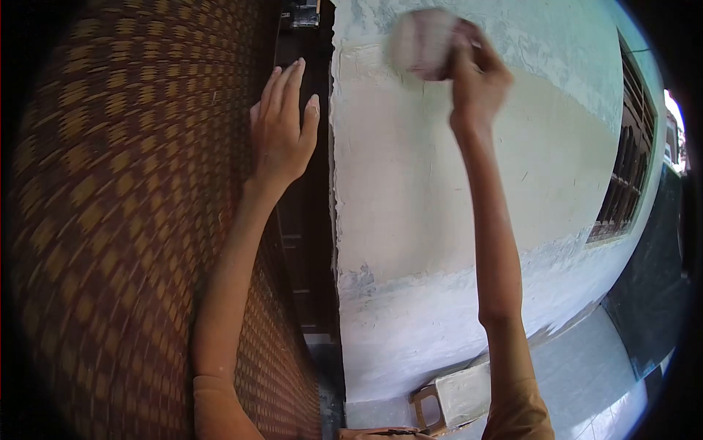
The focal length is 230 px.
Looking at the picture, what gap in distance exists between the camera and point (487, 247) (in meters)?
0.224

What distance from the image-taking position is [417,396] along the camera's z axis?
3.602 ft

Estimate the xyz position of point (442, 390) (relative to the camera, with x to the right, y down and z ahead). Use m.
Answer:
(0.422, 0.762, 0.766)

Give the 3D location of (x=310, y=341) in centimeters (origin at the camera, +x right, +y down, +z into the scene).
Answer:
(-29.4, 84.5, 146.9)

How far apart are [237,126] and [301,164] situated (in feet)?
0.491

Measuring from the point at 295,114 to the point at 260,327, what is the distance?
448mm

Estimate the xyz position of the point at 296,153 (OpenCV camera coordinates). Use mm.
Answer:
(-62, -82, 243)

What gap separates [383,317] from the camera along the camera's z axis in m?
0.542

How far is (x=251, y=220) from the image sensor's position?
0.232 metres

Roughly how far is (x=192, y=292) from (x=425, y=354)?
32.53 inches

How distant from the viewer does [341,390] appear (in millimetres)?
1167

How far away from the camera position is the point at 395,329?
1.928 ft

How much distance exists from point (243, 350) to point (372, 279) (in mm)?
300

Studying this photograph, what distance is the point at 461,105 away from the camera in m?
0.174

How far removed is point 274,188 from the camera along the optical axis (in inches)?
9.59

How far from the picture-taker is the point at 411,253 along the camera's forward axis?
0.423 m
